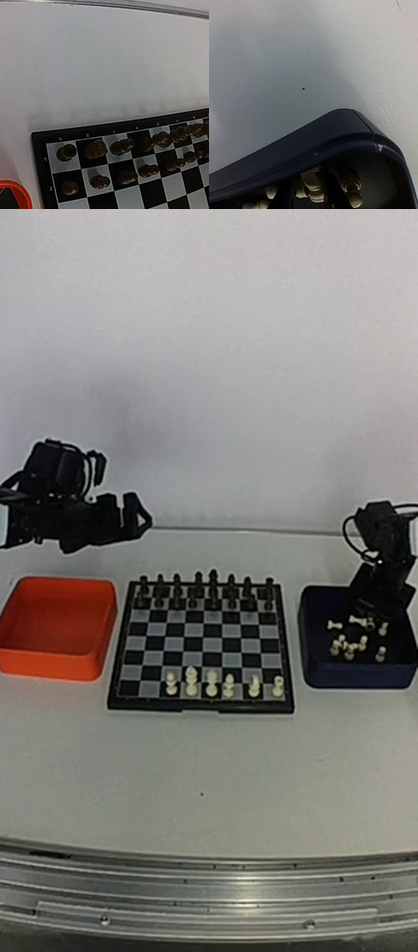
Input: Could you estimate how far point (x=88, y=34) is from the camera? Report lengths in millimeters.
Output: roughly 345 mm
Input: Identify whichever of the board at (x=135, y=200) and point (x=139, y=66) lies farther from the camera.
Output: point (x=139, y=66)
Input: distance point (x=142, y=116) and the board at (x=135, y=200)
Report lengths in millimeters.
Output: roughly 112 mm
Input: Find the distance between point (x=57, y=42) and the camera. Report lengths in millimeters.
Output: roughly 324 mm
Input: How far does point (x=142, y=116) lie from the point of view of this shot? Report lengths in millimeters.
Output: roughly 331 mm
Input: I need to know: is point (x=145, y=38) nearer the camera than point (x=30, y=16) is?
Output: no
